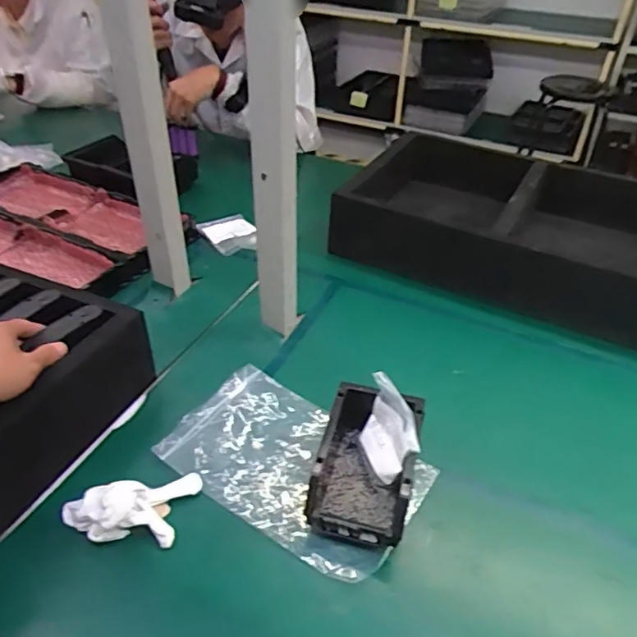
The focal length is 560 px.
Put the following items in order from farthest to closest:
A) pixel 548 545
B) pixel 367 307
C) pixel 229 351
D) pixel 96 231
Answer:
pixel 96 231 > pixel 367 307 > pixel 229 351 > pixel 548 545

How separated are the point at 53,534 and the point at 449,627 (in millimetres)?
402

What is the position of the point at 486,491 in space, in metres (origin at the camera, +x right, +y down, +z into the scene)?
(0.196, 0.202, 0.661)

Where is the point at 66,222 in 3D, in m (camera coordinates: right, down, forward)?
(-0.507, -0.194, 1.137)

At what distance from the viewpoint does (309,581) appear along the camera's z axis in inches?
21.83

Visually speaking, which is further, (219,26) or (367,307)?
(219,26)

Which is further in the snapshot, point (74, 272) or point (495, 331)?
point (74, 272)

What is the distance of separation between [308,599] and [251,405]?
0.828ft

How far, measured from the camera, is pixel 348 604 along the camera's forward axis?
0.539 m

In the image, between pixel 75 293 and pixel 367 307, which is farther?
pixel 367 307

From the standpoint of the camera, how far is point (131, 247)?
103.8cm

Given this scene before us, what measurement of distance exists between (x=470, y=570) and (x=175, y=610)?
0.295 meters

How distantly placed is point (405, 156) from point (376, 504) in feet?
2.478

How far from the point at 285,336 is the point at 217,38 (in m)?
0.873

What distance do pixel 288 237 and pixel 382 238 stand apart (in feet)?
0.845

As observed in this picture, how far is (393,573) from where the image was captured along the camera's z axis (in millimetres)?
566

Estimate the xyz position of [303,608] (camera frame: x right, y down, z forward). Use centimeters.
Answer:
(-1.4, 27.4, 53.4)

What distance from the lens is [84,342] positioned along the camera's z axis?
647mm

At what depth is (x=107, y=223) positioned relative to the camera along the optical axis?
115.8 cm

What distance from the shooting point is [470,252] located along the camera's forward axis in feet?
2.971

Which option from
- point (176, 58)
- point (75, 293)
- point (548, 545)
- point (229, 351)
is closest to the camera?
point (548, 545)

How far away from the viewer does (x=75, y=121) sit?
1734 mm

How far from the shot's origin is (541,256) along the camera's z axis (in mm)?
850
